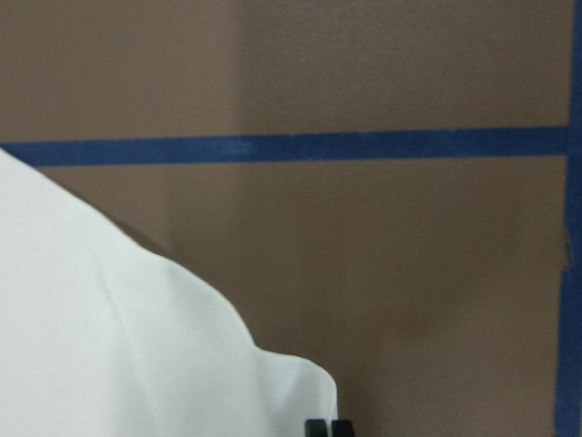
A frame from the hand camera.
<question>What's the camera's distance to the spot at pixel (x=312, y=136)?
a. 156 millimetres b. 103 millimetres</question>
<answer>a</answer>
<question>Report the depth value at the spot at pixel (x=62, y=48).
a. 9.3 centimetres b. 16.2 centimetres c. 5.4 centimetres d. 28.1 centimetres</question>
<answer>b</answer>
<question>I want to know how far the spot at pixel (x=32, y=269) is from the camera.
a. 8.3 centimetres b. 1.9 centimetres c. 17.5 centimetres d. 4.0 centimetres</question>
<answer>c</answer>
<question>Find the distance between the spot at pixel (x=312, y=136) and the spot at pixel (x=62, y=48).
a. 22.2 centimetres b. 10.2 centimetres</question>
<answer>b</answer>
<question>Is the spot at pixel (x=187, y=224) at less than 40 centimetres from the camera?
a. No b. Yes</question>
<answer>b</answer>
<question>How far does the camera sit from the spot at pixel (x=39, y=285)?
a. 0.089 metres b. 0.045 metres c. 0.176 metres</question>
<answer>c</answer>
